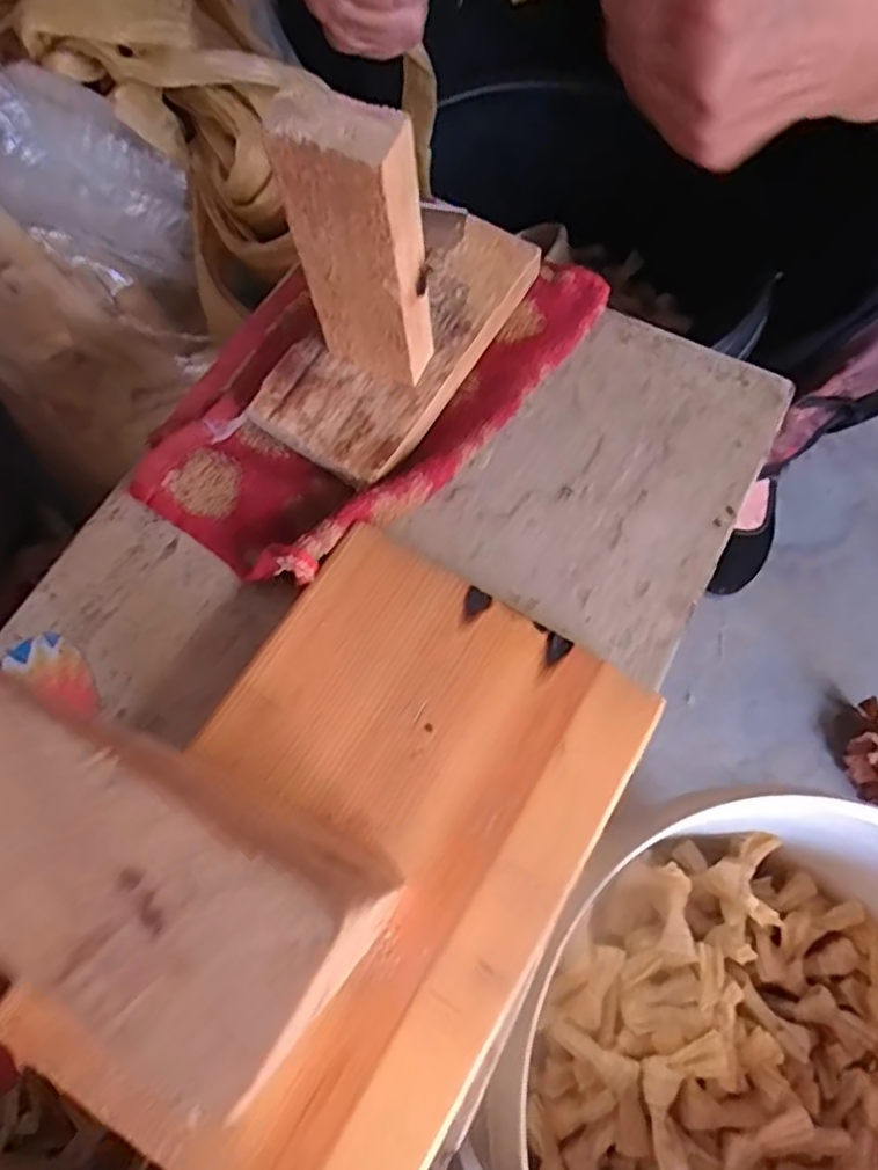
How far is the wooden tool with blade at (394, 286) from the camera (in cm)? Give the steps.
Opposite edges: (357, 100), (357, 485)
Actual span ≈ 15.1 cm
Span in pixels = 485 − 100 = 385 px
Focal length ≈ 740 px
Distance = focal length × actual span / span in pixels = 740 × 15.1 / 385 = 29.0 cm
